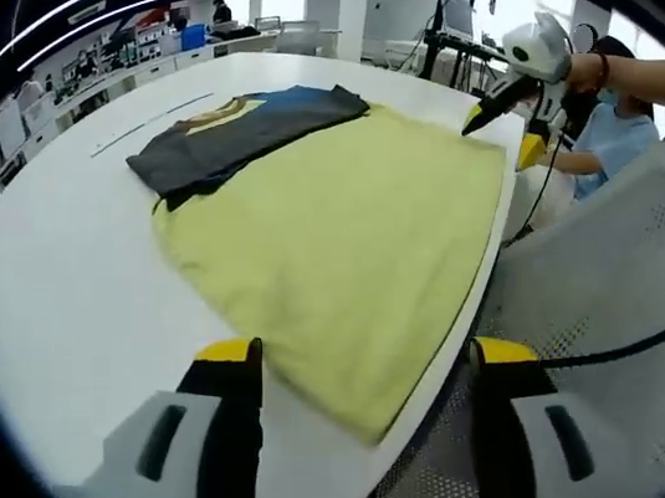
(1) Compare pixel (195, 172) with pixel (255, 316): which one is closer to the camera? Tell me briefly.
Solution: The nearer one is pixel (255, 316).
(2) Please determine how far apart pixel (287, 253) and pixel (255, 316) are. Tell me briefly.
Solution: Around 5.0 centimeters.
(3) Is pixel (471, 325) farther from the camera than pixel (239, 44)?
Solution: Nope.
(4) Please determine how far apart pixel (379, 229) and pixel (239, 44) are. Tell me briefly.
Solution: Estimated: 330.2 centimeters.
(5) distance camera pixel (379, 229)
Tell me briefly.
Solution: Roughly 19.3 centimeters.
